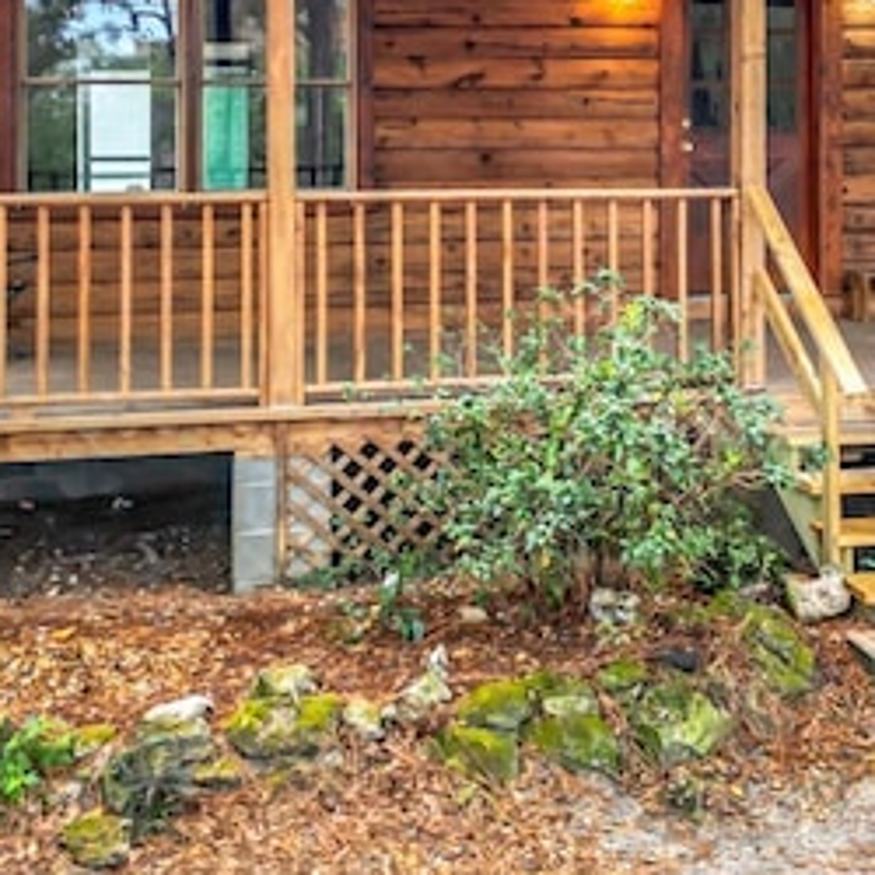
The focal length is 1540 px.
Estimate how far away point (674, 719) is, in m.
4.602
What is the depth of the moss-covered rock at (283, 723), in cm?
440.6
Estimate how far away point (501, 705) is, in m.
4.596
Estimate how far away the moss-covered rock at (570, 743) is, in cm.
452.3
